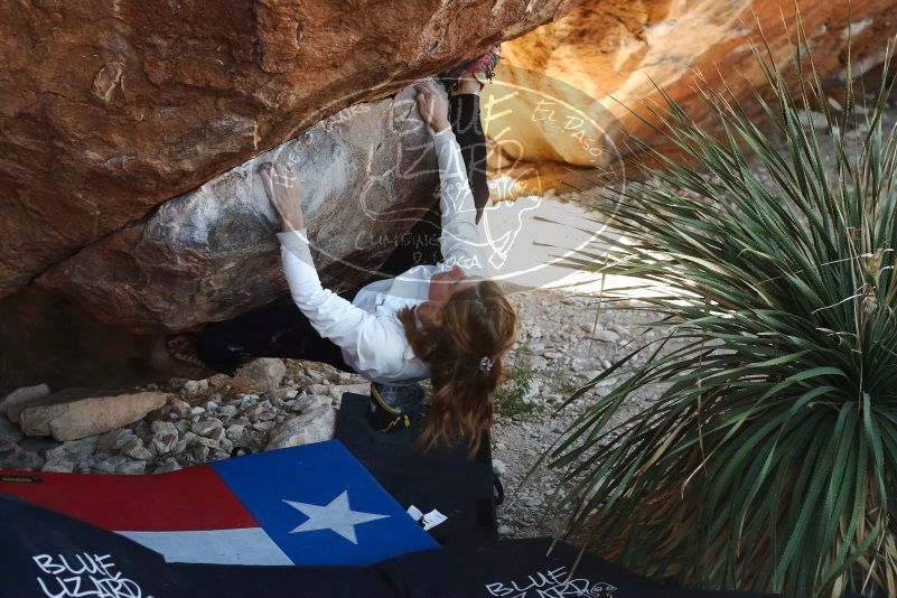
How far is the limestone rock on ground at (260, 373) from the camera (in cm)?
383.6
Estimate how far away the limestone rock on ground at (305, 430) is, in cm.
335.0
